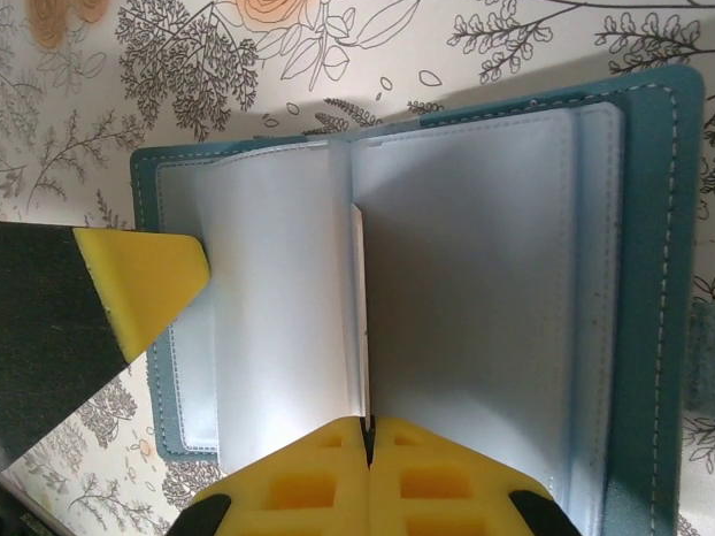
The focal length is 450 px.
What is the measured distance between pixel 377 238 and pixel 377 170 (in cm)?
1.8

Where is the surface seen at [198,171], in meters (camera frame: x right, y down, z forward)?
(-0.050, -0.030, 0.140)

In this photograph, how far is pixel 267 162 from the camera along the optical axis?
4.90 inches

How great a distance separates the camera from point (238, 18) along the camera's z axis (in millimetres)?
151

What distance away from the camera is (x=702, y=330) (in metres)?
0.094

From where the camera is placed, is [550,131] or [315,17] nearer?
[550,131]

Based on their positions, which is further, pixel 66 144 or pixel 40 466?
pixel 40 466

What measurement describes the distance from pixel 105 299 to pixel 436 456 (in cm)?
8.6

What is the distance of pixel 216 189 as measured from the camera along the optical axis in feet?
0.440

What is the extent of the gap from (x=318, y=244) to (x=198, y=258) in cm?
4.0

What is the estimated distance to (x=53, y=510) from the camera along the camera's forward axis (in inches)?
12.55

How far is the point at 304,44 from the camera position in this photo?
13.9cm

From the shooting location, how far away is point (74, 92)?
0.706 ft

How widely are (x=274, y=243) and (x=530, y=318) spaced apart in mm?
70

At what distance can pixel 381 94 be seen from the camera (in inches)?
5.01

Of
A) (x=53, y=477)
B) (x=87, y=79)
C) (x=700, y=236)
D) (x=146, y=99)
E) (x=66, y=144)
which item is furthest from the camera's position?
(x=53, y=477)

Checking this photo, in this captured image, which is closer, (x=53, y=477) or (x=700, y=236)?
(x=700, y=236)

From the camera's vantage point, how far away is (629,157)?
0.091 m

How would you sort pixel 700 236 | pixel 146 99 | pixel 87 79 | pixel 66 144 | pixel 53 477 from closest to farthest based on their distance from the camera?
pixel 700 236
pixel 146 99
pixel 87 79
pixel 66 144
pixel 53 477

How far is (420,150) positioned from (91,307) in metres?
0.088

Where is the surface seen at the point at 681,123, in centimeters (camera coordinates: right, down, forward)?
(6.3, -2.8, 8.6)

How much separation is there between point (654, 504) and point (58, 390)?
0.139m

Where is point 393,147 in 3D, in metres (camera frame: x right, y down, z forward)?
(0.009, -0.030, 0.114)
